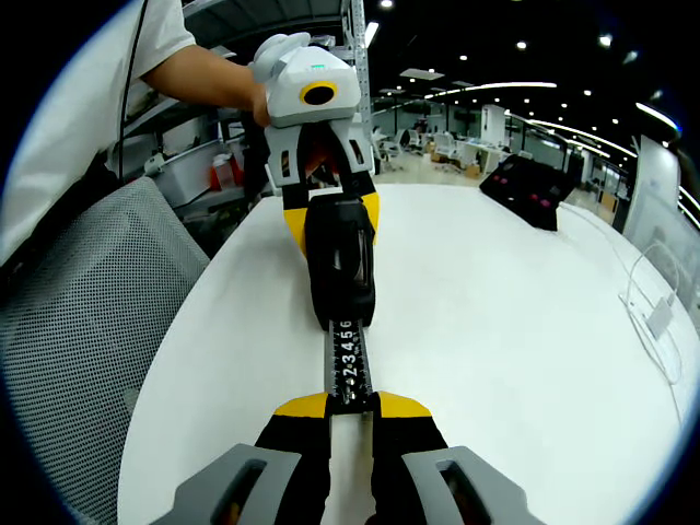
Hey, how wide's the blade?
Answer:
The width of the blade is 2.4 cm.
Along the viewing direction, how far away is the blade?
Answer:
In this image, the depth of the blade is roughly 12.0 cm.
